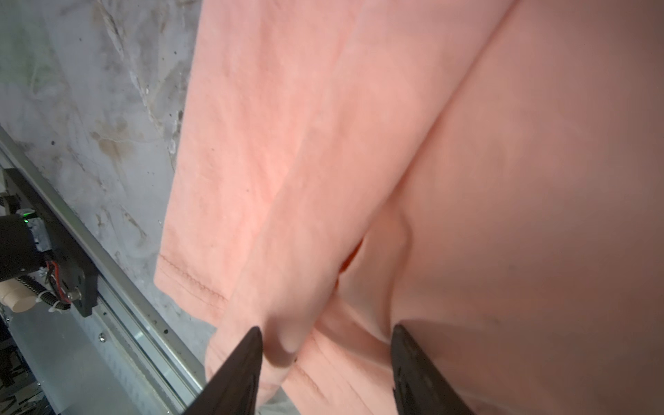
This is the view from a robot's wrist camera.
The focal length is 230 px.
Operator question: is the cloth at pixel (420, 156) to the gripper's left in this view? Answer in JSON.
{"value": false}
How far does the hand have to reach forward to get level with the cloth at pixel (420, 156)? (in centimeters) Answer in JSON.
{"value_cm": 1.3}
